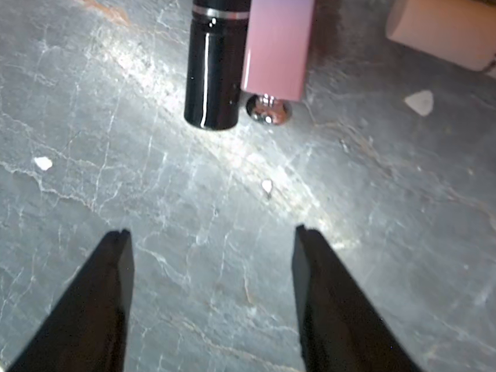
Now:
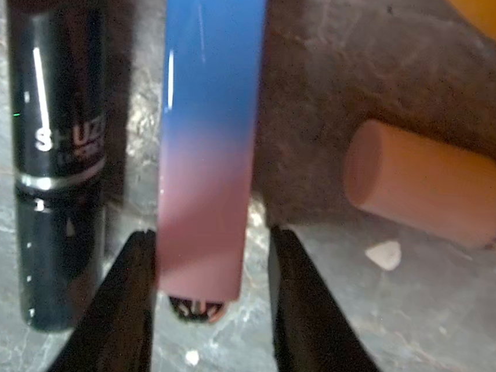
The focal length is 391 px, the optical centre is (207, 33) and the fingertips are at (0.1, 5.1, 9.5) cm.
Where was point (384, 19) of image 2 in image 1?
out of view
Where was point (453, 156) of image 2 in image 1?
[467, 3]
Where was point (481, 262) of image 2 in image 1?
out of view
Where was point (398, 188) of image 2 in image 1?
[420, 17]
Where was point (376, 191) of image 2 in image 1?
[402, 21]
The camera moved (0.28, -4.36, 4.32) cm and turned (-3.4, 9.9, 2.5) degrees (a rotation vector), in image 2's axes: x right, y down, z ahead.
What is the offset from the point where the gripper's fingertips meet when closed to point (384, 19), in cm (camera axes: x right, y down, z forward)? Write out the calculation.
Match in image 1: out of view, so can't triangulate
Estimated depth ≈ 9.0 cm
Right of the camera = (x - centre x) * depth / focal length = (384 - 207) * 9.0 / 391 = 4.1 cm
Down from the camera = (y - centre y) * depth / focal length = (19 - 33) * 9.0 / 391 = -0.3 cm
Offset = (right, down, depth) - fingertips = (4.1, -0.3, 9.0) - (0.1, 5.1, 9.5) = (4.0, -5.4, -0.5) cm
Between the fingers? no
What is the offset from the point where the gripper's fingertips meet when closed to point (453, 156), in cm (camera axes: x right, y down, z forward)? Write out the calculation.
Match in image 1: (467, 3)
Lens distortion: small
With the camera's turn undone = (467, 3) rotated by (3.4, -9.9, -2.5) degrees = (378, -26)
Disparity in y = -26 - 156 = -182 px
Pixels from centre = -26 - 33 = -59 px
Depth = (focal length * move down - pixels from centre * move ahead) / disparity = (391 * (-4.36) - (-59) * 4.32) / (-182) = (-1704.76 - (-254.88)) / (-182) = -1449.88 / (-182) = 8.0 cm
Right of the camera ≈ 5.1 cm
Down from the camera ≈ 2.3 cm
Offset = (right, down, depth) - fingertips = (5.1, 2.3, 8.0) - (0.1, 5.1, 9.5) = (5.0, -2.8, -1.5) cm
Between the fingers? no
